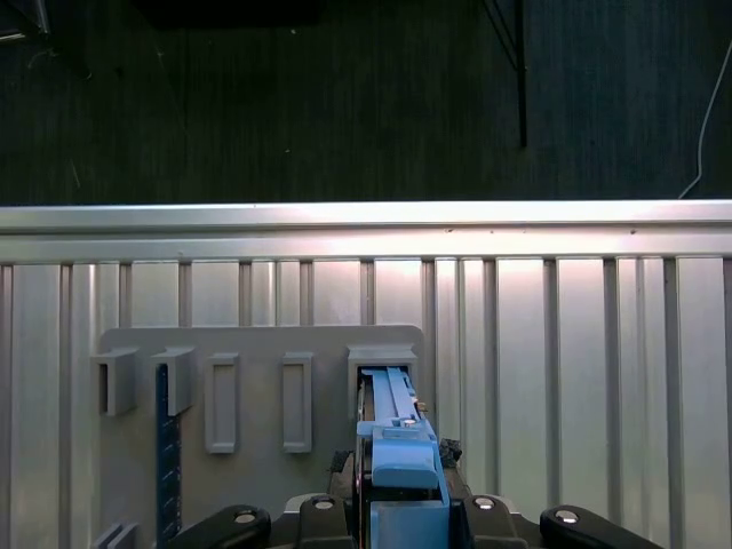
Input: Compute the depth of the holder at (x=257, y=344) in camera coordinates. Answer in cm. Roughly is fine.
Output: Depth: 28 cm.
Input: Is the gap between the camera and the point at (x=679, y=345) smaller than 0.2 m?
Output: nope
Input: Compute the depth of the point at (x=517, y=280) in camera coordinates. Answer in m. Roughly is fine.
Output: I'd say 0.29 m.
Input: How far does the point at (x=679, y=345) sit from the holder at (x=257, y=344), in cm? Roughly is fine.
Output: About 27 cm, straight-line.
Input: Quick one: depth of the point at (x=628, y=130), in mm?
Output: Around 1132 mm.
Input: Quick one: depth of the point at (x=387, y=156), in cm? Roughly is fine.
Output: I'd estimate 111 cm.
